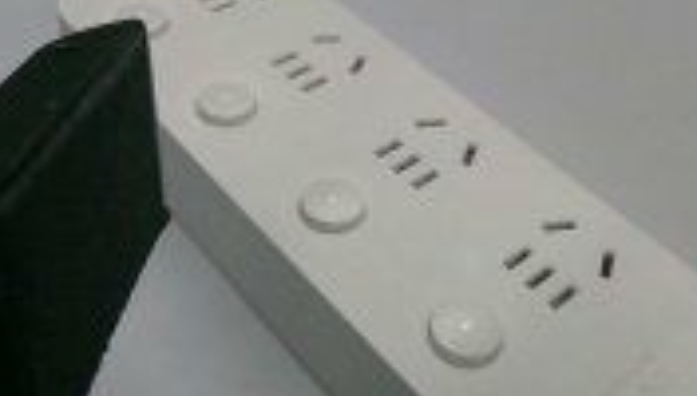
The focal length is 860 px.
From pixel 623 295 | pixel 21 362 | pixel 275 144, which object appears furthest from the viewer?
pixel 275 144

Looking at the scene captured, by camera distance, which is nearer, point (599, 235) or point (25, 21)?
point (599, 235)

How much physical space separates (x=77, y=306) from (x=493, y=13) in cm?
24.2

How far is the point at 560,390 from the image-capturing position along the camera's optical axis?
16.5 cm

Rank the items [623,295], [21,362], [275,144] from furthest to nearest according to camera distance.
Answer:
[275,144]
[623,295]
[21,362]

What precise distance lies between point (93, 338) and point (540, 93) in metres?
0.208

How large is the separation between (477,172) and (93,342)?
12.9 centimetres

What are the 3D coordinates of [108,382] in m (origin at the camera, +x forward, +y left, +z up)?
(0.197, 0.053, -0.040)

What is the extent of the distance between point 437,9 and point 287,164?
0.124 meters

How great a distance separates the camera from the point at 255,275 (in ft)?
0.663

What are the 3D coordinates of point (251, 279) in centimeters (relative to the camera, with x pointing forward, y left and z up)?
(20.5, 2.2, -1.9)

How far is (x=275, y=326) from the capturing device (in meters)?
0.205

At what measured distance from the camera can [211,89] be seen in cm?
21.6

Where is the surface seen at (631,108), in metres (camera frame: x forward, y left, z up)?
(0.269, -0.090, 0.028)

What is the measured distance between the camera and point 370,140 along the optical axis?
209mm

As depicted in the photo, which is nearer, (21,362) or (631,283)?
(21,362)

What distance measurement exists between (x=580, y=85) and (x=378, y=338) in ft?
0.464

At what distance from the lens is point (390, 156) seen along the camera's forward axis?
8.10 inches

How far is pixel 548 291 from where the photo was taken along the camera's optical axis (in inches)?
7.10

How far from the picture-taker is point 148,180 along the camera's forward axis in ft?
0.334

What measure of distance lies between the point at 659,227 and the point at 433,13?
0.113m

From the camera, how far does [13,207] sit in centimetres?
7.3
